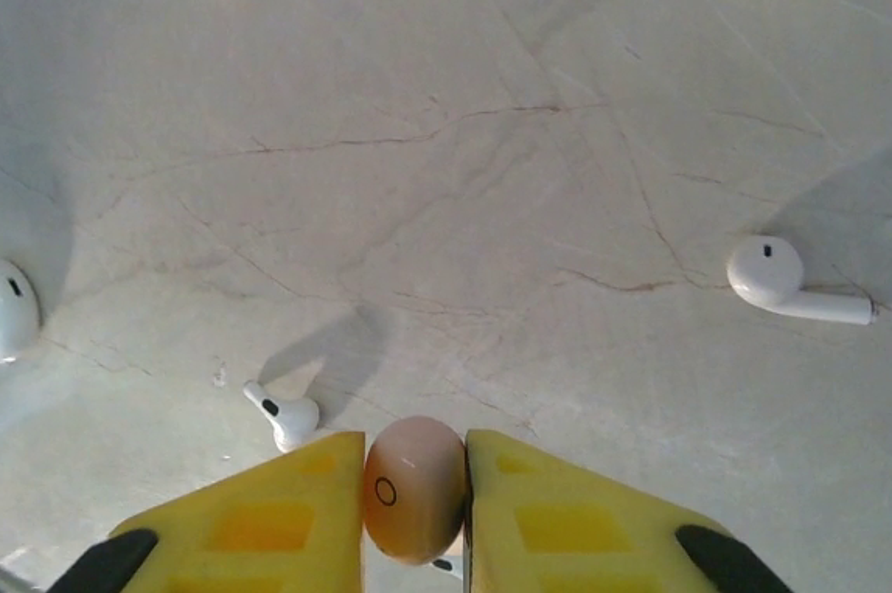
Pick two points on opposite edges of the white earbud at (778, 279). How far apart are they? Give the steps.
Real size ≈ 3.0 cm
Edge pixels: (735, 249), (837, 322)
Size in the image = √((837 − 735)² + (322 − 249)²) = 125 px
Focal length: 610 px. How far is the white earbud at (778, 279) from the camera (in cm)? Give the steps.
Distance = focal length × real size / size in the image = 610 × 3.0 / 125 = 14.6 cm
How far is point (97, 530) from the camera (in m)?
0.290
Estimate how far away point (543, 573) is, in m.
0.056
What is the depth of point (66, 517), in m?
0.298
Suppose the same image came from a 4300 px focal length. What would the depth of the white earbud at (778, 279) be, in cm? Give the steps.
Distance = focal length × real size / size in the image = 4300 × 3.0 / 125 = 103.2 cm
